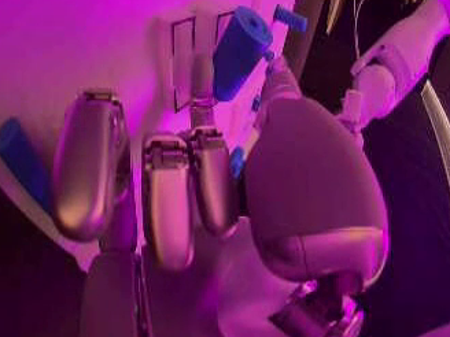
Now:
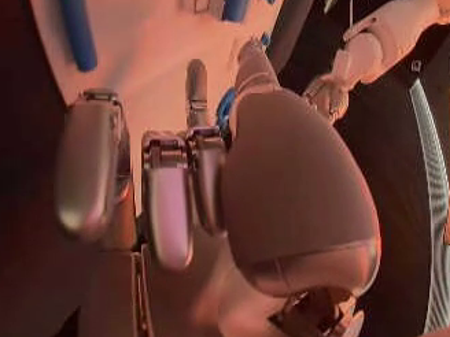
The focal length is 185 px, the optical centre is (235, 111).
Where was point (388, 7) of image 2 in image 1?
[396, 30]
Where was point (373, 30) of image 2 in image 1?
[383, 59]
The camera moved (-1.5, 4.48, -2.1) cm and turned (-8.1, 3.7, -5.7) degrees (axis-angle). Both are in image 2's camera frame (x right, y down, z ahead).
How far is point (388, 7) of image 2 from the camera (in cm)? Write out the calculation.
In image 1: (396, 30)
Lens distortion: too large to triangulate
Depth by eye ≈ 30.8 cm
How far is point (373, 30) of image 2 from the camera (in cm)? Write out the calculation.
In image 1: (383, 59)
Lens distortion: too large to triangulate
Depth by eye ≈ 32.1 cm
